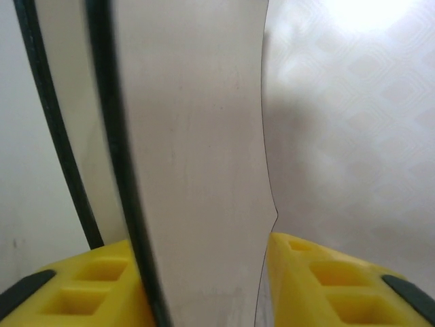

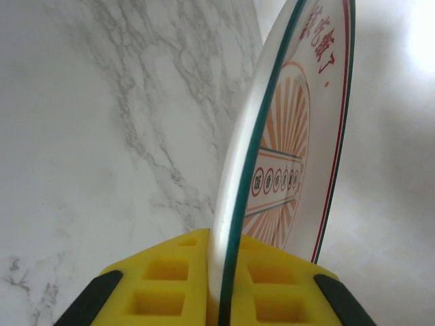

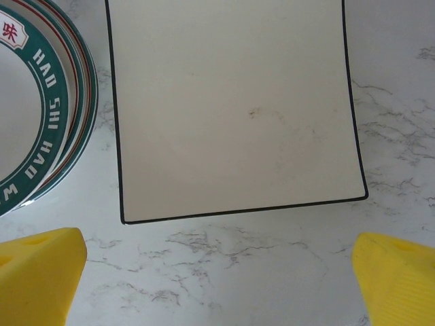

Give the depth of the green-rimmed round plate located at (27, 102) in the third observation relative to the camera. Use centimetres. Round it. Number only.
21
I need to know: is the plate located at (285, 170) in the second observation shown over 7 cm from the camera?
yes
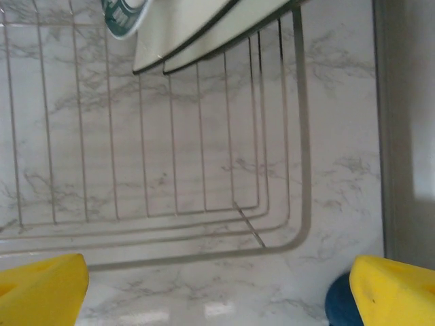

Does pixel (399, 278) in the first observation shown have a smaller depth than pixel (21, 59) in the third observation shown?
yes
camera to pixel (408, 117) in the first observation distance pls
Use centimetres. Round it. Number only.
30
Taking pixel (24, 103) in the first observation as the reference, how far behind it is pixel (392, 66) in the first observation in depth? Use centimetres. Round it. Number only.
21
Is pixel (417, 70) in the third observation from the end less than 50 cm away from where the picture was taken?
yes
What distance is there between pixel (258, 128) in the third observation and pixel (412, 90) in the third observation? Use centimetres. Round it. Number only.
16
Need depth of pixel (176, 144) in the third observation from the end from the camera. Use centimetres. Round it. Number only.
20
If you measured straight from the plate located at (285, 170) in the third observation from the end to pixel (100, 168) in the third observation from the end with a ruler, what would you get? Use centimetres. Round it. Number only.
10
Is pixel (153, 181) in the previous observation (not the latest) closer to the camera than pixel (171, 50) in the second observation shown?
no
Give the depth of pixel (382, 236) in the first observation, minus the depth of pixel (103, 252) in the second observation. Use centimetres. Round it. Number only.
23
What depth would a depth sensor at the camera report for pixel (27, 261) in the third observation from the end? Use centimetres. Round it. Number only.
11
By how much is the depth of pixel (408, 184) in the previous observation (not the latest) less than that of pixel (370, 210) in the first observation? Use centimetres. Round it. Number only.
10
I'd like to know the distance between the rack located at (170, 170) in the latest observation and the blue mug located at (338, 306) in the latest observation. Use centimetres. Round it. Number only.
25
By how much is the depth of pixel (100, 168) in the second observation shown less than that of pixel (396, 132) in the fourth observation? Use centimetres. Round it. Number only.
21
